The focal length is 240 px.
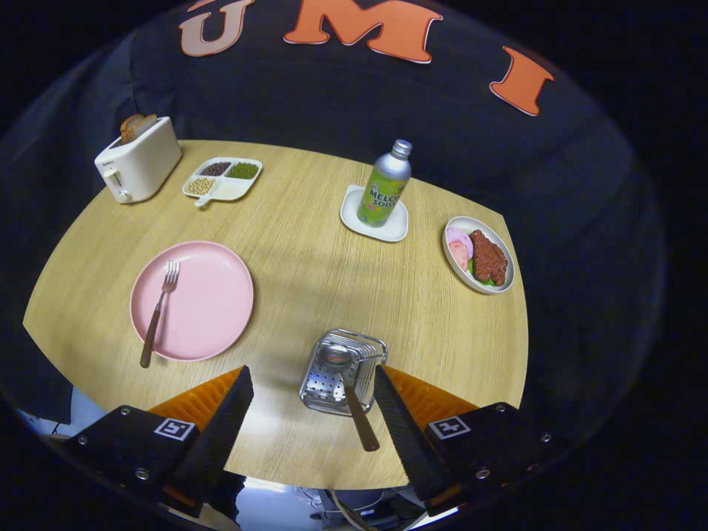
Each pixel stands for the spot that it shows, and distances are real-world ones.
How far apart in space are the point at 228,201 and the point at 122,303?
0.988 ft

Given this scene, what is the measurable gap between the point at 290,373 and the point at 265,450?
137 mm

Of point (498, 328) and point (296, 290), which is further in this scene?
point (498, 328)

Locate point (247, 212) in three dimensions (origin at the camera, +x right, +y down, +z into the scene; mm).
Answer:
(-196, -118, 412)

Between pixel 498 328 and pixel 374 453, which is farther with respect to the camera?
pixel 498 328

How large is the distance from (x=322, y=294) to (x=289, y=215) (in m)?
0.185

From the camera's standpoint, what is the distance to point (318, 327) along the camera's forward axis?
0.332 m

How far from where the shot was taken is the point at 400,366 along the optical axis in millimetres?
323

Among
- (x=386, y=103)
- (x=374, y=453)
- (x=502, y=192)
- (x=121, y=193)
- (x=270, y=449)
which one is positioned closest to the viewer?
(x=270, y=449)

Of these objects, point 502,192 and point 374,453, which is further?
point 502,192

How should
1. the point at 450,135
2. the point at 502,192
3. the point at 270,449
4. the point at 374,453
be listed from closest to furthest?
1. the point at 270,449
2. the point at 374,453
3. the point at 450,135
4. the point at 502,192

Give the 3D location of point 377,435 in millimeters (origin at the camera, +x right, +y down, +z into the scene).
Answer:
(46, 266, 253)

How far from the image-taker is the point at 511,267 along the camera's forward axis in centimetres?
45.5

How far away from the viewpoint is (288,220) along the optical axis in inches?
16.56

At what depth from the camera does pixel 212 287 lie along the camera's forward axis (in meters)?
0.316

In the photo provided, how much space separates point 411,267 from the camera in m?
0.426

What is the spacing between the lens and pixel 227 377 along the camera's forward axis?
0.111m

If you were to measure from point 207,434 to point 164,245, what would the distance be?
0.409m

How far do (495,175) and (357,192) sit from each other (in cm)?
44.4

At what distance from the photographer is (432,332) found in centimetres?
36.7

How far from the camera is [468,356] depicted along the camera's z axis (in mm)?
354

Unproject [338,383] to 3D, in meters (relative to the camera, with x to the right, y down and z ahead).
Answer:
(-0.014, 0.177, 0.280)

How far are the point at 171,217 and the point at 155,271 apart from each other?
0.146 m
